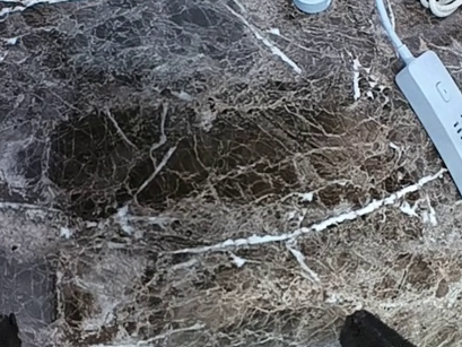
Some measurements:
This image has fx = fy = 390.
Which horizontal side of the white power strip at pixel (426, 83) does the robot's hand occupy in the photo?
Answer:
left
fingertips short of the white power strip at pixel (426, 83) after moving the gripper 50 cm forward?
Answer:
no
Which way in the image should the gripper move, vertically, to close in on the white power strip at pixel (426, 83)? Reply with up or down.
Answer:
up
